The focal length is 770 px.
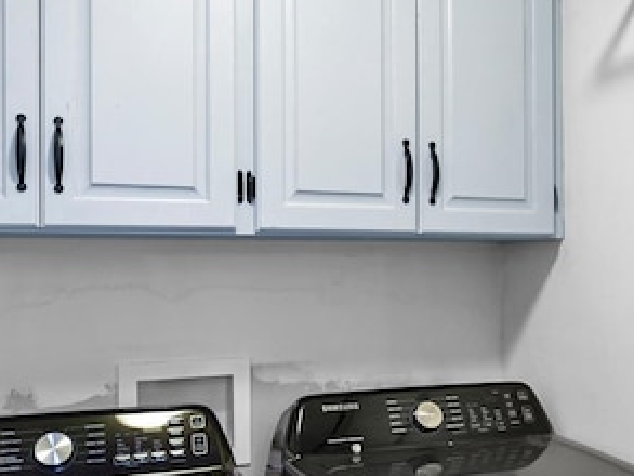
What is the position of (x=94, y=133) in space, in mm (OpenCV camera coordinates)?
(-434, -210, 1641)

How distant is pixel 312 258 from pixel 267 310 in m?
0.19

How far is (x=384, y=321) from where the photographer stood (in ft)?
7.18

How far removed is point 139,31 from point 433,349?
1166 mm

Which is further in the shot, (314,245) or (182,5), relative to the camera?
(314,245)

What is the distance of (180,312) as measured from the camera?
2039 mm

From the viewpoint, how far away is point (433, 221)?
1.85 m

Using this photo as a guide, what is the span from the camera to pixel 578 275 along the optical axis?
1.88 m

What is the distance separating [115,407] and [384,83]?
3.29 ft

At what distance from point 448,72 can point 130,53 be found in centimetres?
73

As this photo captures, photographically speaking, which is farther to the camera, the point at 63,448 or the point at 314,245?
the point at 314,245

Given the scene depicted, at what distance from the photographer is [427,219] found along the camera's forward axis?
1850mm

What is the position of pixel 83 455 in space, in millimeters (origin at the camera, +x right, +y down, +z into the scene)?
(-469, 447, 1696)

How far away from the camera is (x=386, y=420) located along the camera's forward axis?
75.3 inches

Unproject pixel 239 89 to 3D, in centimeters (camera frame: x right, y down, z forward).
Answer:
(-16, -32, 173)

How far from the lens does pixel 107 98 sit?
1.65 meters

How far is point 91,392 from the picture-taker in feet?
6.51

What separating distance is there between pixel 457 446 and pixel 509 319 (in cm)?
50

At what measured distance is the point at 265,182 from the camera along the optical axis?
174 cm

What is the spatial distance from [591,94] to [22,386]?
152 centimetres
